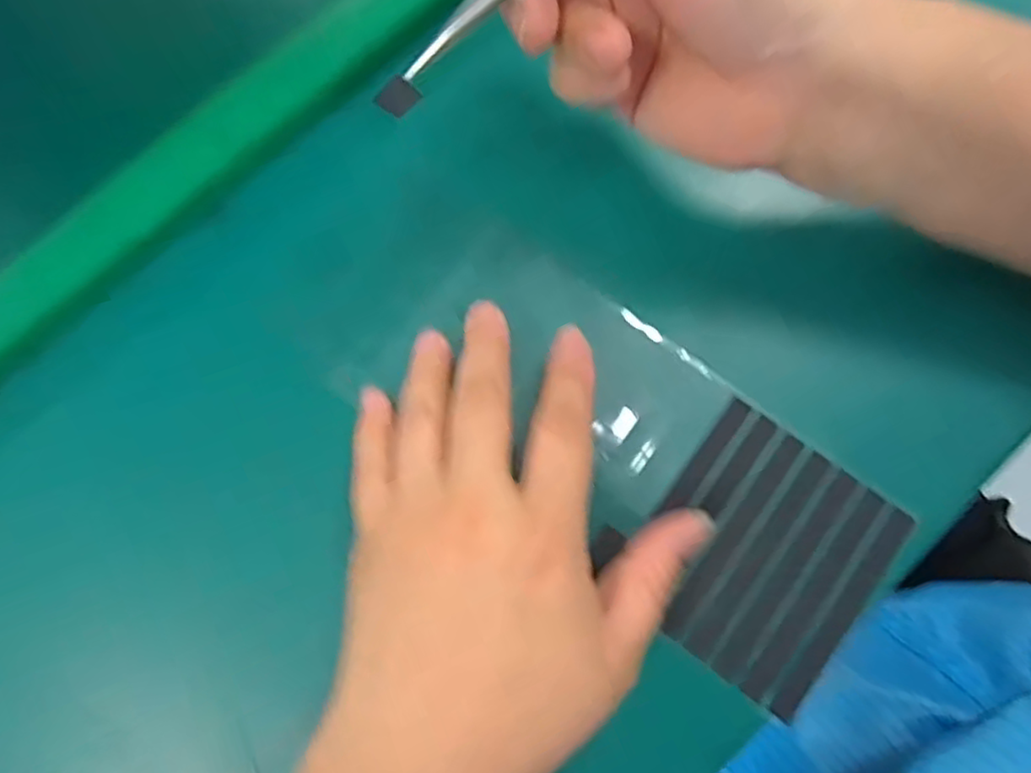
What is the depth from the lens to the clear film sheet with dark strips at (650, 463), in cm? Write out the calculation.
Edge pixels: (373, 270), (850, 623)
Physical span across the line of sight ≈ 24.0 cm
Span in the image = √((850 − 373)² + (623 − 270)²) = 593 px
Focal length ≈ 680 px
Depth = focal length × physical span / span in the image = 680 × 24.0 / 593 = 27.5 cm
